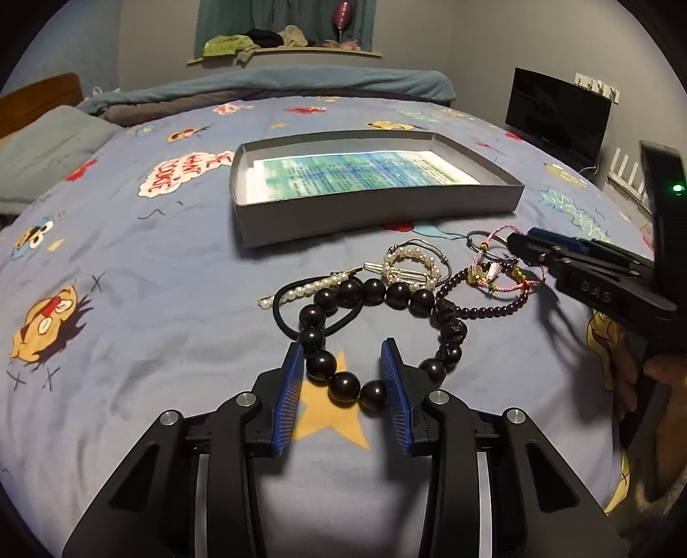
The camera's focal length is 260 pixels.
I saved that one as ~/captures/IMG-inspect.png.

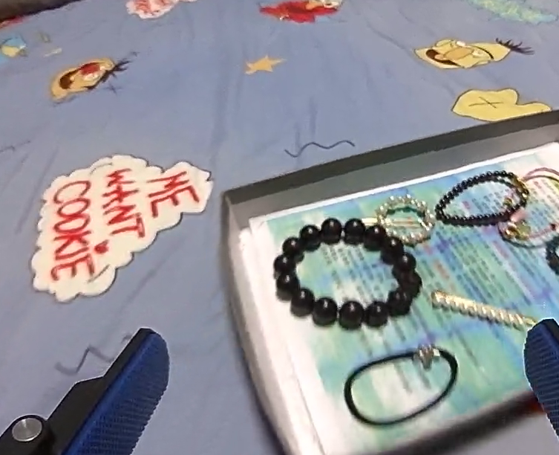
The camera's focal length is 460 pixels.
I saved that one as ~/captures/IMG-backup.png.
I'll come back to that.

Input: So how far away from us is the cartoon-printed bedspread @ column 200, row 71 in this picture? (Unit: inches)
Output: 20.3 inches
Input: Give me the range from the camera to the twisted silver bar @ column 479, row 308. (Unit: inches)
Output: 9.5 inches
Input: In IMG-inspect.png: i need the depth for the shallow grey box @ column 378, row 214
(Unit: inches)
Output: 7.8 inches
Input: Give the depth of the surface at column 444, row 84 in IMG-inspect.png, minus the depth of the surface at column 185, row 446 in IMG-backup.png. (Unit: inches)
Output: 29.0 inches
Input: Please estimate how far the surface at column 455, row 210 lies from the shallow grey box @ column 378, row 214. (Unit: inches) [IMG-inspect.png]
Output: 3.2 inches
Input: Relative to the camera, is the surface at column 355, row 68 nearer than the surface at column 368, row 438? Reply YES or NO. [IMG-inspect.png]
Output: NO
